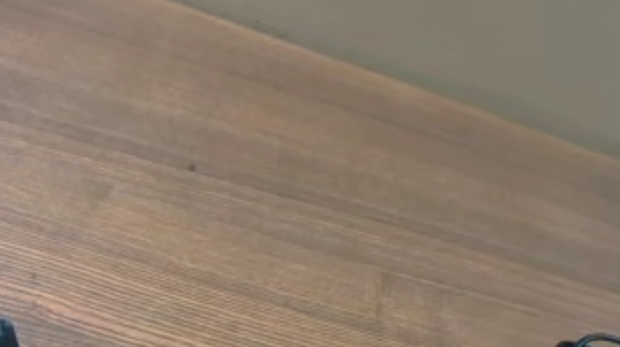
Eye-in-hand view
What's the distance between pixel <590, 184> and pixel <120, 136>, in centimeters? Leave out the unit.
41
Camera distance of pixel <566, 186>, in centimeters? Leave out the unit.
56
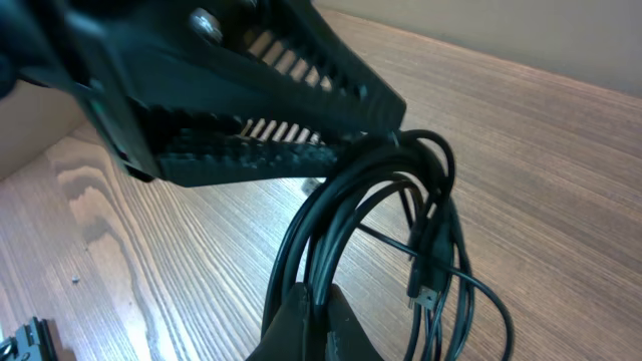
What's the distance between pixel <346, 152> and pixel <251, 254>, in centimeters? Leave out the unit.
33
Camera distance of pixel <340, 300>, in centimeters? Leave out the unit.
8
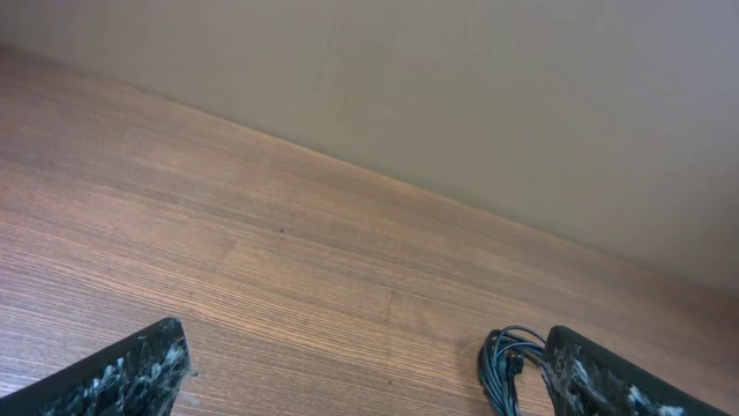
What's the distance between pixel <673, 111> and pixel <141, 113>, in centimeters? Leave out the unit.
79
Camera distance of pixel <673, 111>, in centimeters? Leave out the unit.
58
